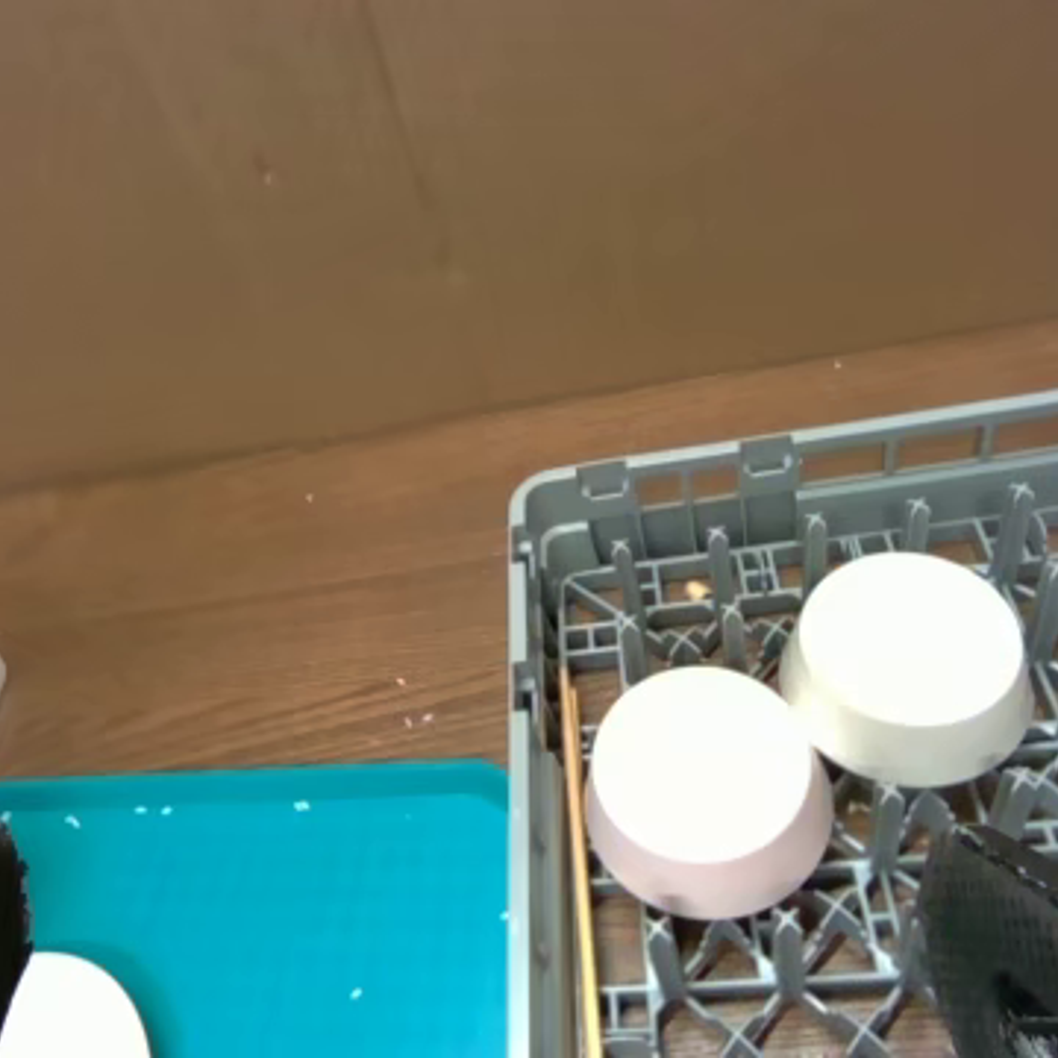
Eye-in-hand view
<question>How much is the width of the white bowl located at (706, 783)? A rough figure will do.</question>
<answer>About 0.11 metres</answer>
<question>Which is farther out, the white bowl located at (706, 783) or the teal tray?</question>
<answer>The teal tray</answer>
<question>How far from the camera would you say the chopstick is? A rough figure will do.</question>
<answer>About 0.56 metres</answer>
